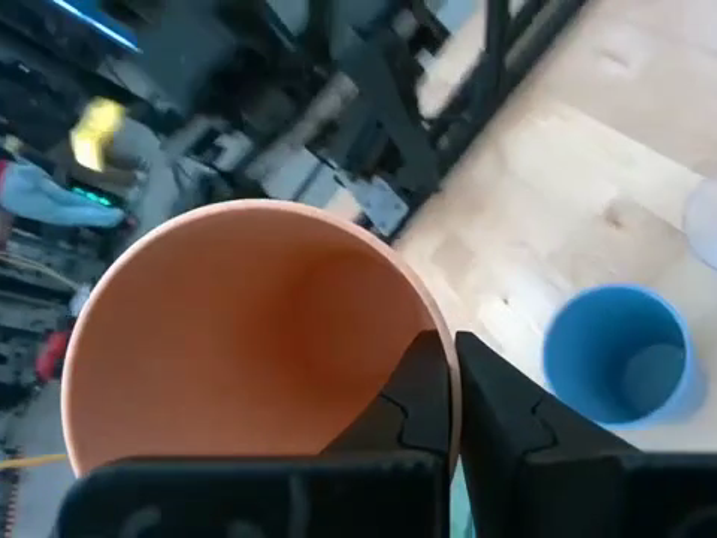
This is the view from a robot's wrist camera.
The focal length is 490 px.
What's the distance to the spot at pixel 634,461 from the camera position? approximately 34 millimetres
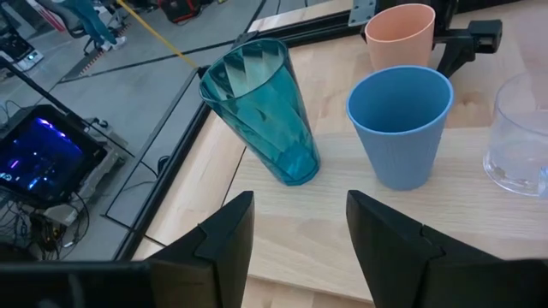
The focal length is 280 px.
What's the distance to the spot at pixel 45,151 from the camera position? approximately 1806 millimetres
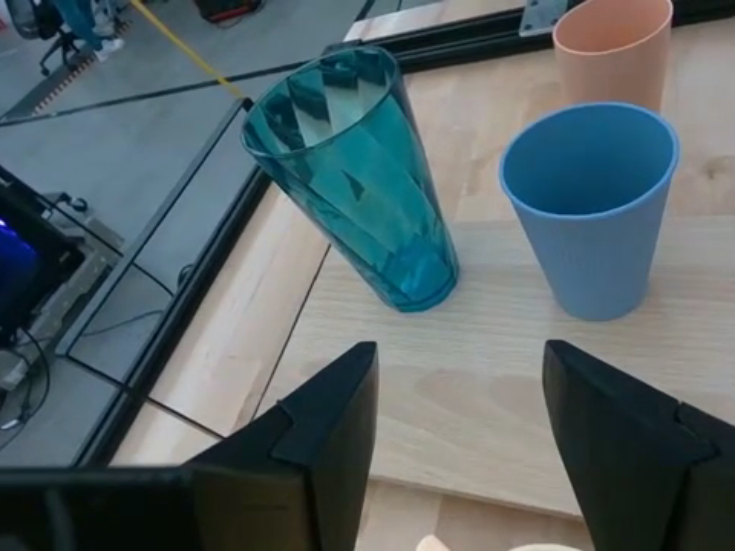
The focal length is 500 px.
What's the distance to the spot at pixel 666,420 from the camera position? approximately 65 millimetres
